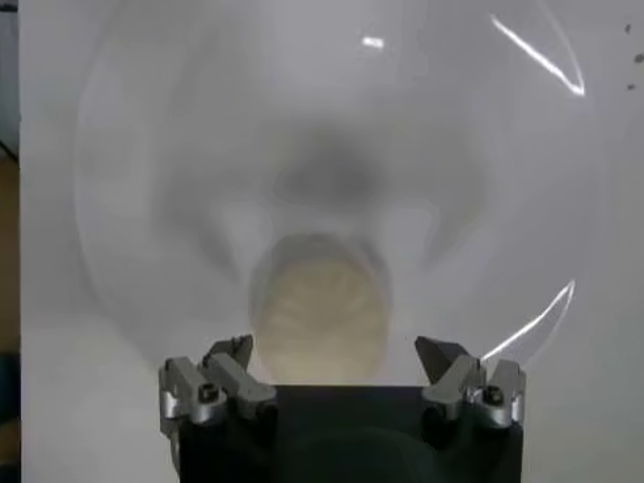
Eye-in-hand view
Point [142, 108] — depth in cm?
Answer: 24.9
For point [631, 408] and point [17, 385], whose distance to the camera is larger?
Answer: point [17, 385]
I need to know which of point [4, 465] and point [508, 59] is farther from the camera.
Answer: point [4, 465]
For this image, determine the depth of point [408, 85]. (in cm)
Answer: 27.7
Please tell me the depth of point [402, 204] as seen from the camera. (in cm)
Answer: 28.3
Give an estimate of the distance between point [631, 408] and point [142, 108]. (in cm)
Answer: 39.4
